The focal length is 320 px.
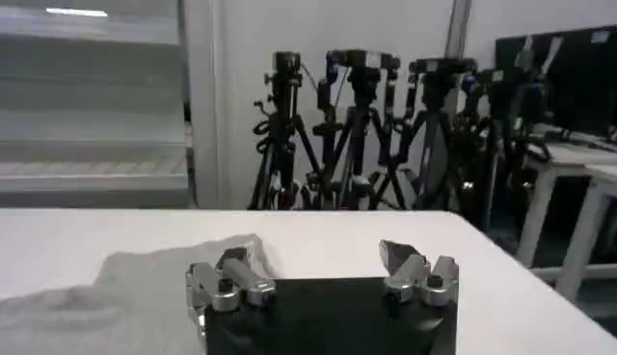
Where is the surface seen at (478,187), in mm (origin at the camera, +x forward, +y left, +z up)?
(1171, -613, -14)

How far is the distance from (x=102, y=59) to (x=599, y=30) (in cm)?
166.0

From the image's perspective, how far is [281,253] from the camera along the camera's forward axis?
15.12 inches

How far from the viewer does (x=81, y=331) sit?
25.8 centimetres

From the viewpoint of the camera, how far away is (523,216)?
1217mm

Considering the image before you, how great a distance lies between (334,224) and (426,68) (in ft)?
2.79

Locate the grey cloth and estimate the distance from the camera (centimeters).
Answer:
(135, 288), 30.9 centimeters

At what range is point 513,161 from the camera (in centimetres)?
106.3

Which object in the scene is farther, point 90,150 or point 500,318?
point 90,150

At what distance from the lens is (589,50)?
42.61 inches

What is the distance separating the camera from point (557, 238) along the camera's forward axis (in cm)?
135.5

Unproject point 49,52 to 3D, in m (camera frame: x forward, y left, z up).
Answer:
(1.040, 0.865, 0.431)

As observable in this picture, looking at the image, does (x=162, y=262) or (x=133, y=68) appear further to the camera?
(x=133, y=68)

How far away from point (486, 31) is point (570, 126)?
60.3cm

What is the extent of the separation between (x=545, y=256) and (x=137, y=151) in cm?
166.3

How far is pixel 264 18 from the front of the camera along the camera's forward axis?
4.242 ft

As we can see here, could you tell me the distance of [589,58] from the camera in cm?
108.8

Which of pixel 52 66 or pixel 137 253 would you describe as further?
pixel 52 66
